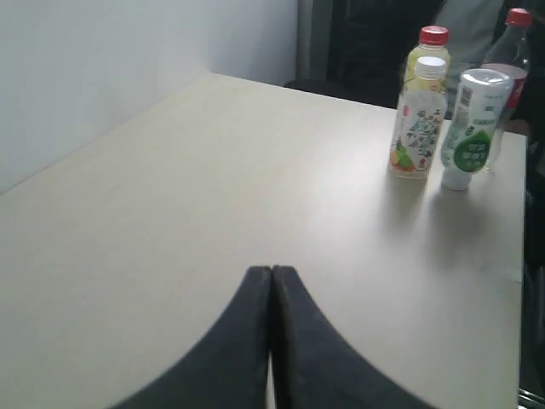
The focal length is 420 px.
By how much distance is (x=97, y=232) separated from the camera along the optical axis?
0.581 meters

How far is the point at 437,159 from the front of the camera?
719mm

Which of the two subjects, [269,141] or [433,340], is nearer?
[433,340]

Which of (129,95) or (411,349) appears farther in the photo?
(129,95)

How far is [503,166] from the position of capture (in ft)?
2.291

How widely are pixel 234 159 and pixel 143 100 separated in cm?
24.4

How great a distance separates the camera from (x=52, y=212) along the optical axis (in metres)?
0.618

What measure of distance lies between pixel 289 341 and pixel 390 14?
4.769 feet

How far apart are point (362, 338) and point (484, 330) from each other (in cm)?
13.1

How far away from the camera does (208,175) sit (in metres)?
0.689

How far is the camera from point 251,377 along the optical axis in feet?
0.217

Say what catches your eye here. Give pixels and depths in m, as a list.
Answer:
- green-and-white label (470, 129): 0.566 m
- table (214, 214): 0.607 m
- colourful label (416, 119): 0.598 m
- red cap (519, 17): 0.545 m

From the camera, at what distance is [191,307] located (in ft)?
1.553

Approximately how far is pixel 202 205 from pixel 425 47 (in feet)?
1.293

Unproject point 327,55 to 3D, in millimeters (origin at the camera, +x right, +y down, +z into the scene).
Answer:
(213, -487, 1580)

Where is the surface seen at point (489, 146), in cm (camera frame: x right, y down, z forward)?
(30.1, -5.4, 58.3)

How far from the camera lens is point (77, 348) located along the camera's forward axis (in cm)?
43.4

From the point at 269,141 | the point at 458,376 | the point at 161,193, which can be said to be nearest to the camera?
the point at 458,376
